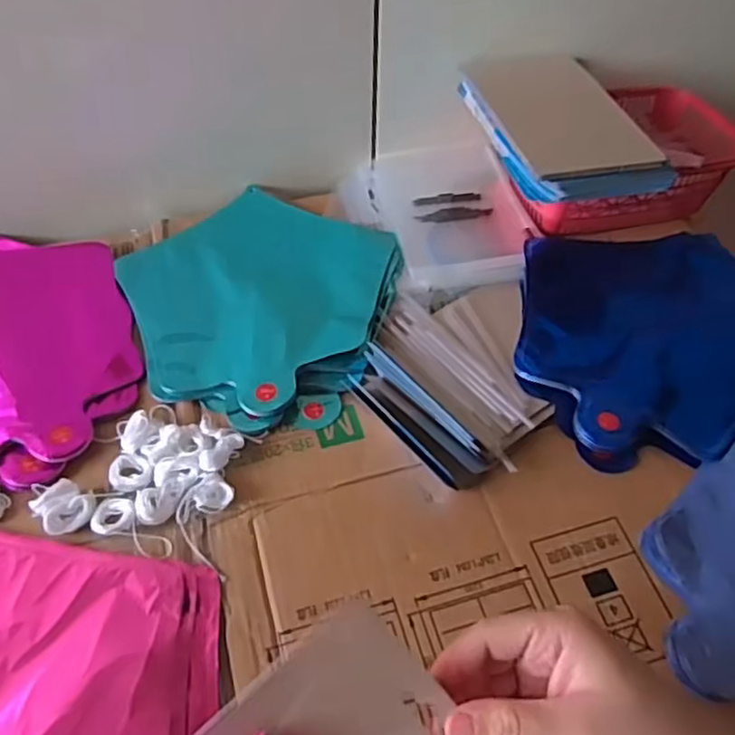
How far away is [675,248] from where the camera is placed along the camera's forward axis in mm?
671

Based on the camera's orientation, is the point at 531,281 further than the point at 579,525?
Yes

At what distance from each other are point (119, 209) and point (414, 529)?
1.402 ft

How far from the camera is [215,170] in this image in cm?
67.9

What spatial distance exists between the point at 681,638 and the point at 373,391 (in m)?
0.252

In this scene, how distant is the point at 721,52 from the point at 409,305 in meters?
0.499

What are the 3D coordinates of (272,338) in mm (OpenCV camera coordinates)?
(-76, -24, 545)

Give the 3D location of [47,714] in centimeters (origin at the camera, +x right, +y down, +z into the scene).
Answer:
(-17.5, 19.0, 37.3)

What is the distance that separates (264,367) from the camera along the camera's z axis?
524 mm

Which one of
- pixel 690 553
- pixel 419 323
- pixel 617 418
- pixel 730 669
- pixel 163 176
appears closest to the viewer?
pixel 730 669

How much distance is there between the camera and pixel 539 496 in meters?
0.481

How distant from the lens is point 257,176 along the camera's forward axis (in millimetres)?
694

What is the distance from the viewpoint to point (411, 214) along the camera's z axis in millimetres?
661

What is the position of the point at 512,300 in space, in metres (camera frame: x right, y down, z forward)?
(0.126, -0.058, 0.589)

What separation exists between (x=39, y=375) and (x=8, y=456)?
74 mm

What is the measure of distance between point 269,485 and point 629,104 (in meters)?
0.566

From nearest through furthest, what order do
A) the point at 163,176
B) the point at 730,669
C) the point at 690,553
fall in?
the point at 730,669
the point at 690,553
the point at 163,176

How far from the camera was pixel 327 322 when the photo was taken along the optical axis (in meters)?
0.555

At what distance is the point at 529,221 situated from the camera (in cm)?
65.3

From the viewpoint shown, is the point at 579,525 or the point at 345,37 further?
the point at 345,37

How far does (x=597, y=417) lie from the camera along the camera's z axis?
1.614 ft

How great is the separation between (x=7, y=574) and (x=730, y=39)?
2.802 feet

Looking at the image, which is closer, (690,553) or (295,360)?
(690,553)
